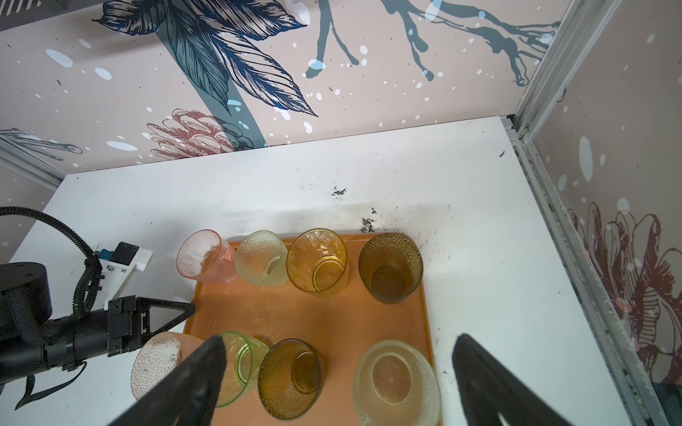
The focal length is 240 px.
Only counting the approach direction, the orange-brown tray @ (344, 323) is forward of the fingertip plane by 7 in.
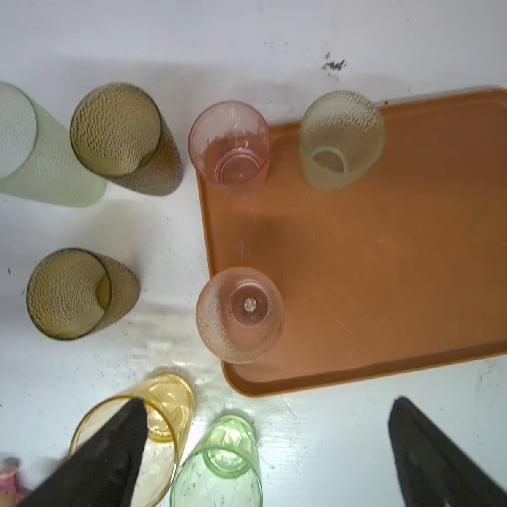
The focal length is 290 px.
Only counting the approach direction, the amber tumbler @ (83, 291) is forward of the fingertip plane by 7 in.
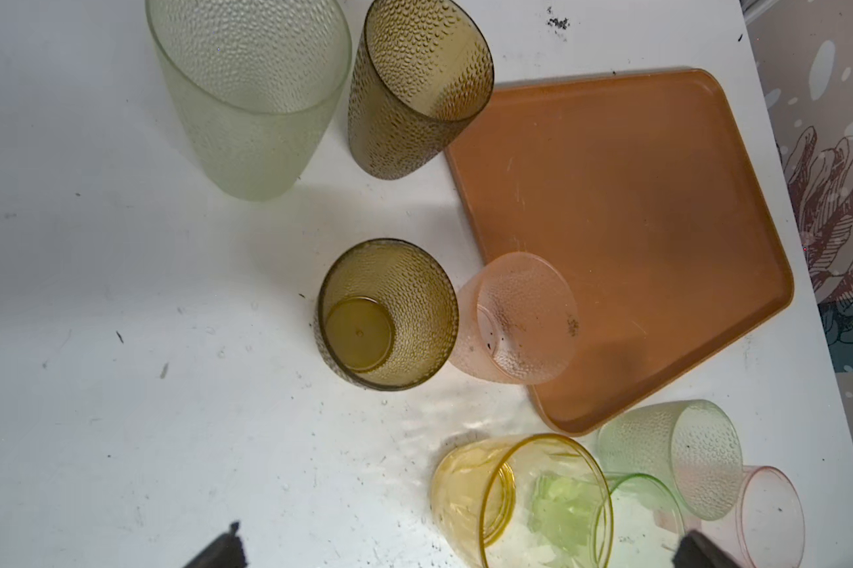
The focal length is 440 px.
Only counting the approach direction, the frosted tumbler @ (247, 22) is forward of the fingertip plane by 8 in.
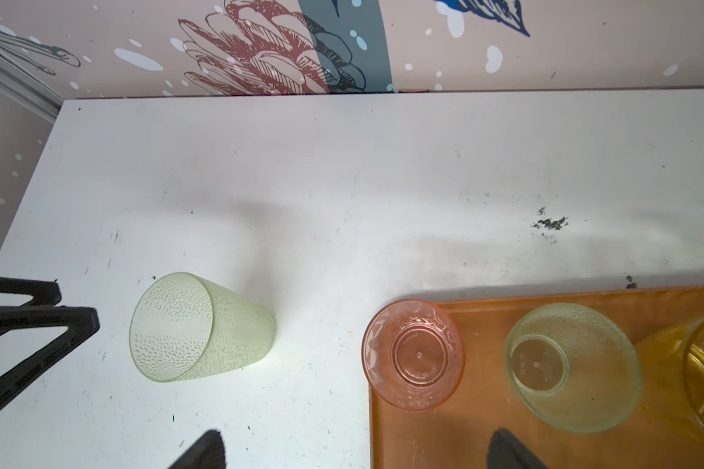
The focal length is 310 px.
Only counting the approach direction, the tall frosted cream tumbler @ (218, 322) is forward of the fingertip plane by 5 in.
